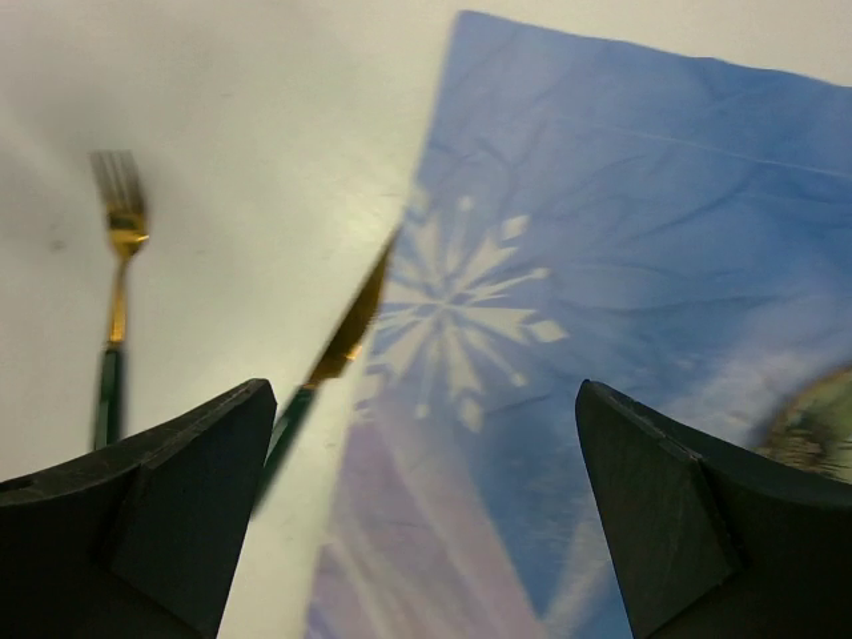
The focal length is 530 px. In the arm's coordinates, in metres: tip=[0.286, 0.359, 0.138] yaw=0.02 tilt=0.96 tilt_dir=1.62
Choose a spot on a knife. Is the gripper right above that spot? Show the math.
Knife: at (340, 346)
Spot straight below the gripper: (435, 382)
Offset right in the picture ≈ -0.052 m
Offset up in the picture ≈ 0.019 m
Picture right, in the arm's axes = (cos(yaw), sin(yaw)) = (cos(0.02), sin(0.02)) = (1.000, 0.020)
Picture up, in the arm's axes = (-sin(yaw), cos(yaw)) = (-0.020, 1.000)
Move = offset right × picture right + offset up × picture up = -0.052 × (1.000, 0.020) + 0.019 × (-0.020, 1.000) = (-0.052, 0.018) m
Target = tip + move = (0.286, 0.359) + (-0.052, 0.018) = (0.234, 0.377) m
Length of the move = √((-0.052)² + 0.018²) = 0.055 m
Lined up (within 0.02 m)? 0.055 ≥ 0.02, so no
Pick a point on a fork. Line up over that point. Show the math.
Fork: at (117, 305)
Spot straight below the gripper: (435, 382)
Offset right in the picture ≈ -0.178 m
Offset up in the picture ≈ 0.044 m
Picture right, in the arm's axes = (cos(yaw), sin(yaw)) = (cos(0.02), sin(0.02)) = (1.000, 0.020)
Picture up, in the arm's axes = (-sin(yaw), cos(yaw)) = (-0.020, 1.000)
Move = offset right × picture right + offset up × picture up = -0.178 × (1.000, 0.020) + 0.044 × (-0.020, 1.000) = (-0.179, 0.040) m
Target = tip + move = (0.286, 0.359) + (-0.179, 0.040) = (0.107, 0.399) m
Length of the move = √((-0.179)² + 0.040²) = 0.183 m
Already lined up (within 0.02 m)? 0.183 ≥ 0.02, so no
